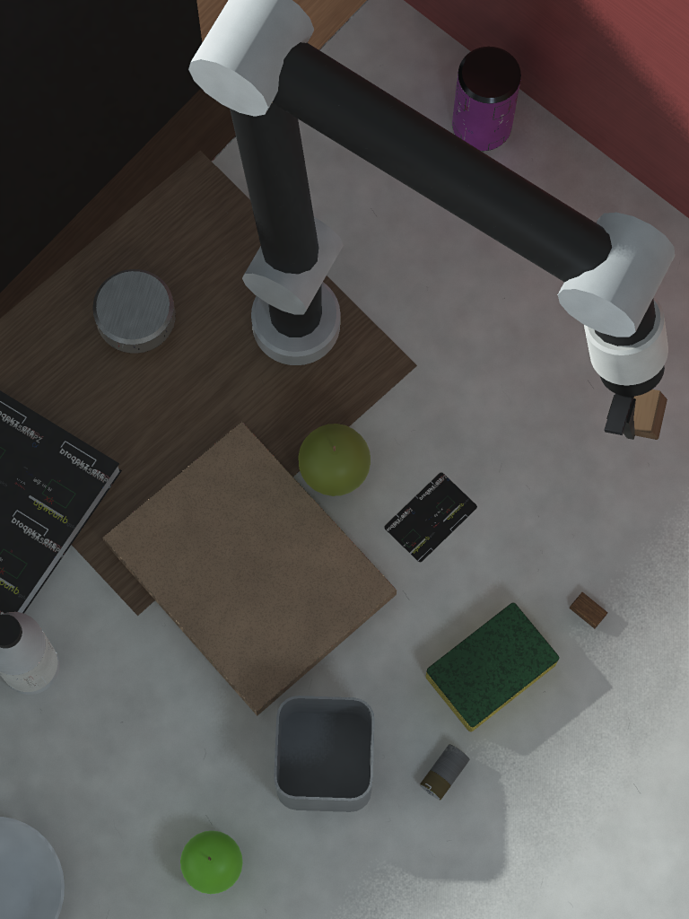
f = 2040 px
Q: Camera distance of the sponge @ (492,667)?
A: 6.7 ft.
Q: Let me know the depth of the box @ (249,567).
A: 6.8 ft.
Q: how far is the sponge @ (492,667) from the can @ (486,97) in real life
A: 1.9 ft.
